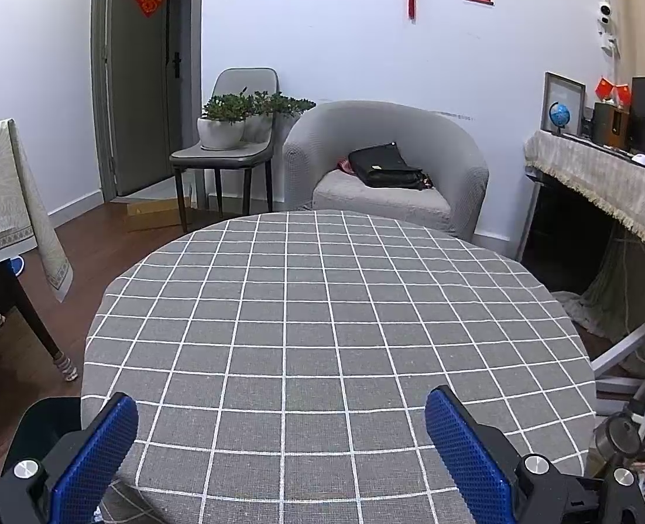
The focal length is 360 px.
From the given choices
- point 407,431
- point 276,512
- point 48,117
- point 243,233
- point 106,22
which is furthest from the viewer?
point 106,22

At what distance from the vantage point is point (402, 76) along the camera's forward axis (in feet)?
5.041

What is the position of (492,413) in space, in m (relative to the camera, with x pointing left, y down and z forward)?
(-0.124, 0.103, 0.219)

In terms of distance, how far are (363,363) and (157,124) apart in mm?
2891

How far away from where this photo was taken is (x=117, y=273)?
1346 mm

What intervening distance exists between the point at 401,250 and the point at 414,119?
1283 millimetres

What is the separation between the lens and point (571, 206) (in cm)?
130.8

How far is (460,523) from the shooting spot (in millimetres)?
144

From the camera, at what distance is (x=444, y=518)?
14.8 cm

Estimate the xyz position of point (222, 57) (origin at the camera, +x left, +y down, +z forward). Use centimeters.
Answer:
(50.0, -111.1, 165.8)

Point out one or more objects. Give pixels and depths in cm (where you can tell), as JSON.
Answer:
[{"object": "cluttered shelf", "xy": [644, 192]}, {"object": "grey checked cloth", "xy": [340, 338], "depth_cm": 28.7}]

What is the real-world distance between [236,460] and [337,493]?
0.060 m

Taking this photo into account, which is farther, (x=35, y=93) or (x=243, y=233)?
(x=35, y=93)

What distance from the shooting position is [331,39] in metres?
1.522

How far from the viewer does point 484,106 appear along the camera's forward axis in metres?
1.500

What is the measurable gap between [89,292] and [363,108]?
1.418 meters

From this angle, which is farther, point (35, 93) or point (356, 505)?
point (35, 93)

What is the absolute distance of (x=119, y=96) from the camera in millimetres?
2058
